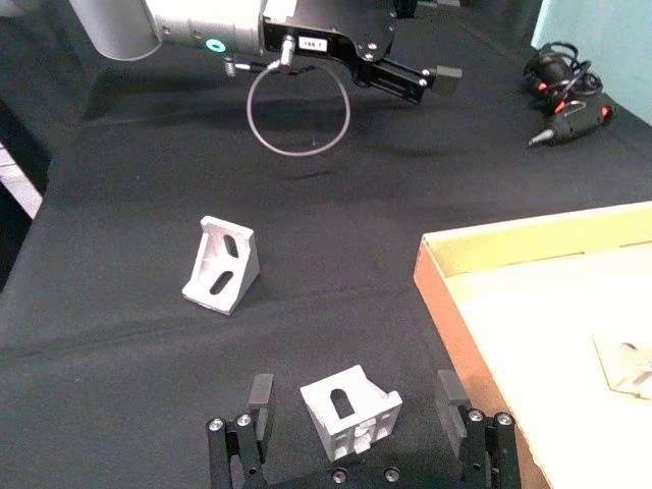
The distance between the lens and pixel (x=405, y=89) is 0.290 meters.
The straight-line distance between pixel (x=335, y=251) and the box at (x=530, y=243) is 0.134 meters.
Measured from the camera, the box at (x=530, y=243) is 0.272 meters away.
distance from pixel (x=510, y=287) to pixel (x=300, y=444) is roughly 0.171 meters
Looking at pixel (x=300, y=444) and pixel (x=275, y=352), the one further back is pixel (x=275, y=352).
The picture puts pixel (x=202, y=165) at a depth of 0.358 meters.
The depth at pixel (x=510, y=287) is 0.271 meters.
